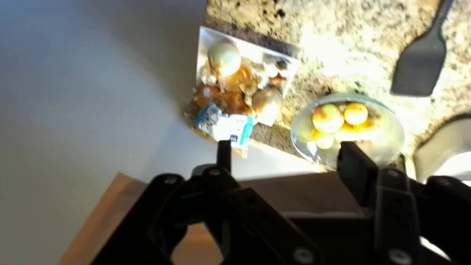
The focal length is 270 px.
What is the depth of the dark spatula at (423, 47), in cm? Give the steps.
Actual span ≈ 7.8 cm
Endpoints: (411, 43), (445, 55)
Span in the image = √((445 − 411)² + (55 − 43)²) = 36 px
Depth = focal length × actual span ÷ span in the image = 270 × 7.8 ÷ 36 = 58.5 cm
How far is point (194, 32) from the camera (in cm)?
110.7
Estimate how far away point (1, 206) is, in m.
0.653
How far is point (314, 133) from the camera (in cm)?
81.2
